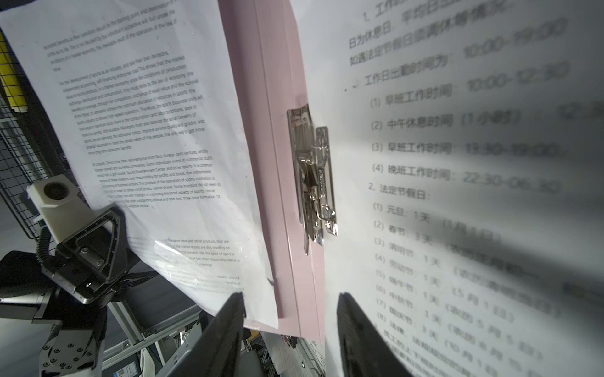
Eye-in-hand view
(1) Between the point at column 147, row 113 and the shiny metal clip at pixel column 315, row 176, how far is it?
Solution: 6 in
(2) Which is farther out, the point at column 131, row 262 or the shiny metal clip at pixel column 315, row 176?
Solution: the point at column 131, row 262
(3) Is it the point at column 181, row 201 or the point at column 450, row 332 that's closer to the camera?
Solution: the point at column 450, row 332
